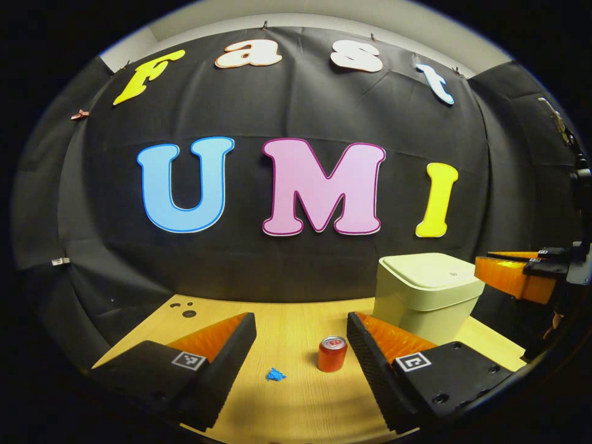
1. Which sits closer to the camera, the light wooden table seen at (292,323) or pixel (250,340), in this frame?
pixel (250,340)
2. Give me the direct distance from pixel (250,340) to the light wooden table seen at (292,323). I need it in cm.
~54.1 centimetres
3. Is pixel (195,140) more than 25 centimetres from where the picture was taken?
yes
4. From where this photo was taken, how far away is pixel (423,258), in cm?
~40.2 centimetres
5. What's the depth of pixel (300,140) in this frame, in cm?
~53.6 centimetres
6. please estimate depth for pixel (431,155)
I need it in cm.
~55.2 centimetres
